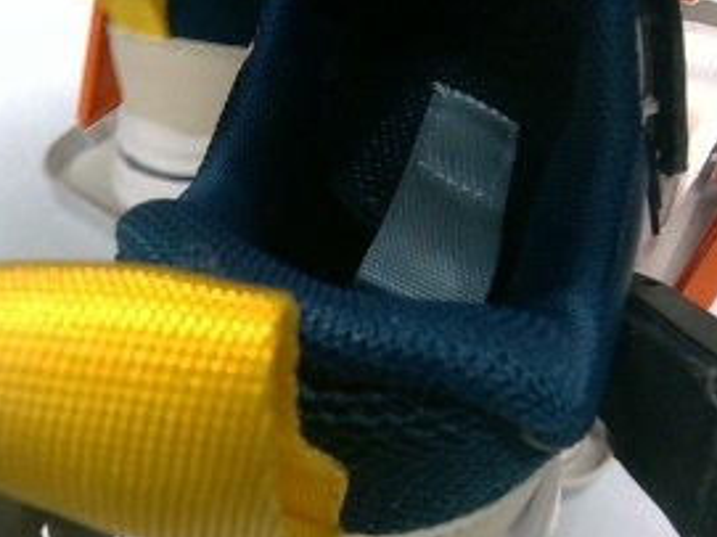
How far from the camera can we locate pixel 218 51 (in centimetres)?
17.2

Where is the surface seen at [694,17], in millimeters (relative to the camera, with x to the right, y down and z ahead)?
(169, -127, 296)

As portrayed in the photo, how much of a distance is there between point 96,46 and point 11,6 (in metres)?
0.165

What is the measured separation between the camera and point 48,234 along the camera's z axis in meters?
0.225

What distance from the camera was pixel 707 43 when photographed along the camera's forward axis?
283mm

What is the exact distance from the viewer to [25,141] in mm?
260

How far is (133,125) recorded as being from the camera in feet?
0.631

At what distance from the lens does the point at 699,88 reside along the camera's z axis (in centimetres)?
26.2

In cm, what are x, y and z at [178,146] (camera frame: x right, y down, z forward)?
(-6.0, -4.1, 18.8)

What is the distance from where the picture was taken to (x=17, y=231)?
0.226m

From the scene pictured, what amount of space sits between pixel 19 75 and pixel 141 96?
161 mm

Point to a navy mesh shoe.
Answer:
[429, 175]

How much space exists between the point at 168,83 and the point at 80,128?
0.306ft

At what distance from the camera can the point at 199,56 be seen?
17.2 cm
